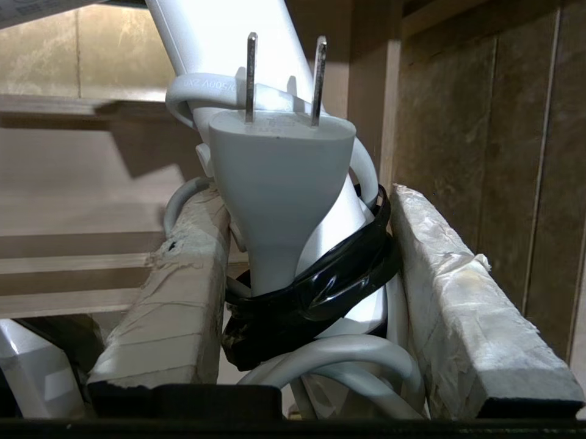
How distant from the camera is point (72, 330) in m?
0.61

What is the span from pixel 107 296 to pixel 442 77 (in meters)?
0.52

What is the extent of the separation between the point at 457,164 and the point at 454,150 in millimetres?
21

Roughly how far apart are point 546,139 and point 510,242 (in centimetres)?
12.1

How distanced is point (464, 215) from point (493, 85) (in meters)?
0.17

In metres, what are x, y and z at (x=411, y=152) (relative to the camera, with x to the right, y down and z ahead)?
(0.190, -0.108, 0.640)

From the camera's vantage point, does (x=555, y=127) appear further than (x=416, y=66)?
No

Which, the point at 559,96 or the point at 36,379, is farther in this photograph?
the point at 36,379

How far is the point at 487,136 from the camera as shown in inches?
19.06

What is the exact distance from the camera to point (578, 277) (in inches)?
15.06

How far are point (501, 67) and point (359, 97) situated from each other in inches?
6.88

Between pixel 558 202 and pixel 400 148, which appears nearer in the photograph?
pixel 558 202

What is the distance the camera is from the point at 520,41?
0.43 m

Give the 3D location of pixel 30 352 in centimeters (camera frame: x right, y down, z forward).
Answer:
(-39.6, 20.0, 57.3)

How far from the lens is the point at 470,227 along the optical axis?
1.711 ft

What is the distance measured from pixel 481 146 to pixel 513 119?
0.06m

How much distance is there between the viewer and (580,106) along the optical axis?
37.0 cm

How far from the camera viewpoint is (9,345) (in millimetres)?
565

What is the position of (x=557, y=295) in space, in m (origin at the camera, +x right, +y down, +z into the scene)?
(0.269, 0.077, 0.406)

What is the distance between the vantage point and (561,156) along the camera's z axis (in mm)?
391

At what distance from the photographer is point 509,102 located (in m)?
0.45
